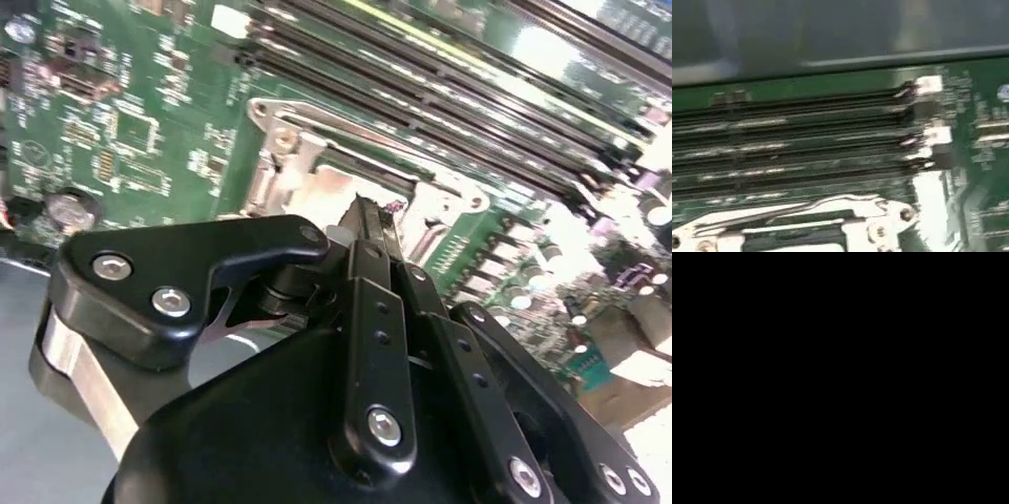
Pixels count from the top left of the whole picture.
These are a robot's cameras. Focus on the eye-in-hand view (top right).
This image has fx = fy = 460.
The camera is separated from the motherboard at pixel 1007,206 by 200mm.
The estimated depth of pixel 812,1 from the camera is 137mm.
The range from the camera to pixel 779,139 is 188mm.
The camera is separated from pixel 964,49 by 201mm.
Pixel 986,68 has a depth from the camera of 210mm.
